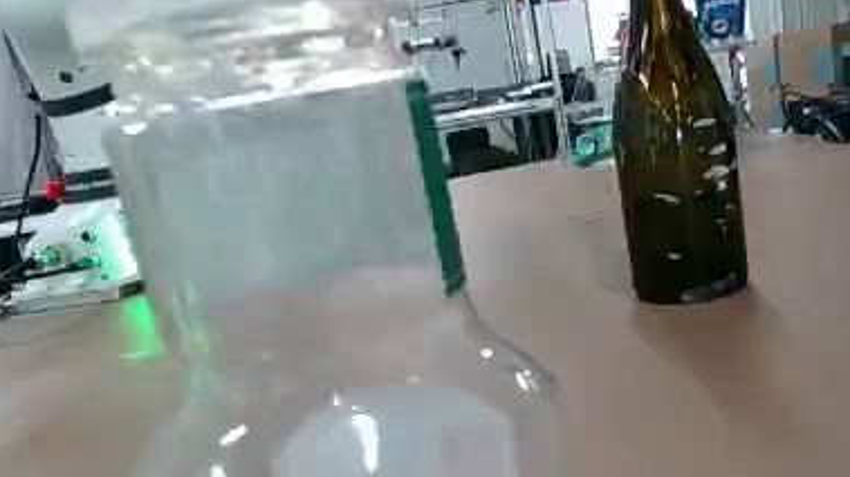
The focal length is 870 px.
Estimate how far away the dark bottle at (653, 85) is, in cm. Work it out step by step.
Actual size ≈ 6.9 cm
Edges: (618, 90), (718, 77)
Size in pixels = sqrt((718 - 618)^2 + (90 - 77)^2) = 101 px
Depth = focal length * actual size / size in pixels = 870 * 6.9 / 101 = 59.4 cm
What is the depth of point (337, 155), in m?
0.104
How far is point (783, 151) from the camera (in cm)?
132.8
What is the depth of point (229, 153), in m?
0.101
